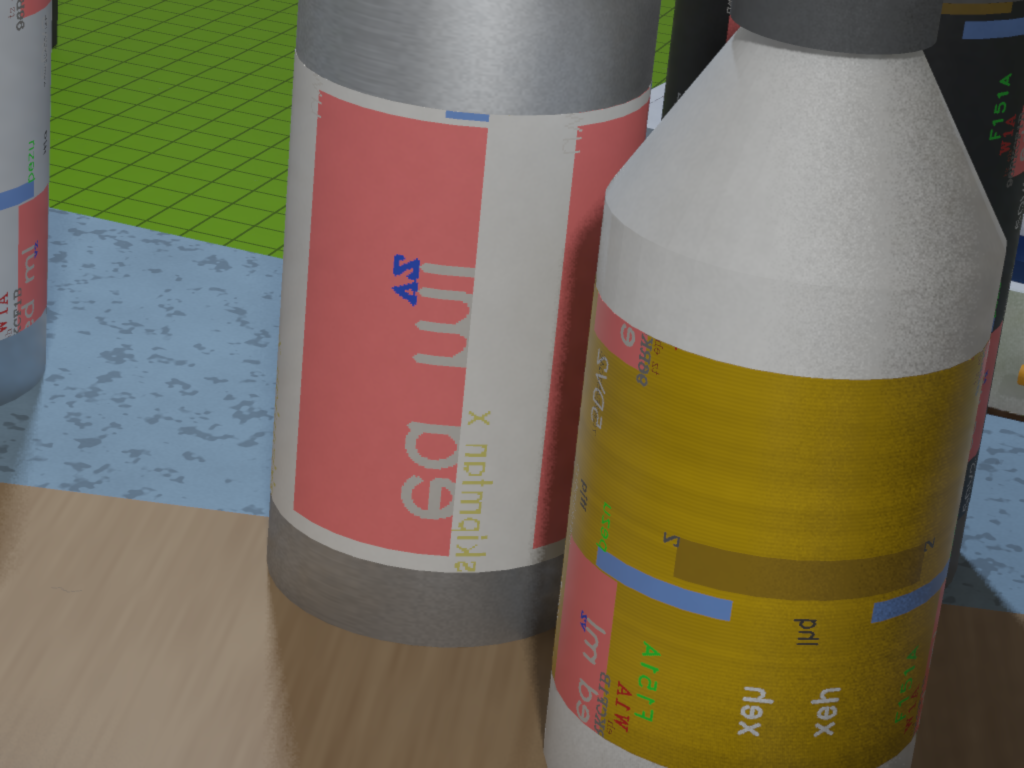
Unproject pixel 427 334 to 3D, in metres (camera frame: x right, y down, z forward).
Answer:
(-0.014, -0.008, 0.395)

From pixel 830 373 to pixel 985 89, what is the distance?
95 mm

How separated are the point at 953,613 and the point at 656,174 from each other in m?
0.14

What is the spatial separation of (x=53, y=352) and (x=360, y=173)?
6.17 inches

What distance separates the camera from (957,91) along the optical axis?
40.3cm

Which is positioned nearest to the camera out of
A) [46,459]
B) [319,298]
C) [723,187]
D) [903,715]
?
[723,187]

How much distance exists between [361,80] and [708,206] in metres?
0.08

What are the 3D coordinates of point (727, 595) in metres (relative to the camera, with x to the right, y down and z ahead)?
(0.032, 0.031, 0.347)

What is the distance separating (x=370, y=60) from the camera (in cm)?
38.2

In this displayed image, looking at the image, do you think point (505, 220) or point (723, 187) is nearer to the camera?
point (723, 187)

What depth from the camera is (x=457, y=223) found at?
1.270 feet

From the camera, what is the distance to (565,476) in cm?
41.5

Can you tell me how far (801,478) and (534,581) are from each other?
3.63 inches

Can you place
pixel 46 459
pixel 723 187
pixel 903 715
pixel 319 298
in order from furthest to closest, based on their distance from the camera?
pixel 46 459, pixel 319 298, pixel 903 715, pixel 723 187

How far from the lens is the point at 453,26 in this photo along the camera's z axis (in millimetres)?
375

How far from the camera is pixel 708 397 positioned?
0.34 meters

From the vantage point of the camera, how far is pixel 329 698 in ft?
1.31

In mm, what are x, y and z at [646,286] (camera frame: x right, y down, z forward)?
(19, -14, 340)

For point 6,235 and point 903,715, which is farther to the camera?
point 6,235

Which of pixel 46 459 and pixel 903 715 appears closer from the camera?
pixel 903 715

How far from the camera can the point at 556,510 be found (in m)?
0.42

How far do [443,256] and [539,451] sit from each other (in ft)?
0.14

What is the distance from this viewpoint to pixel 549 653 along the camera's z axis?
0.42 meters
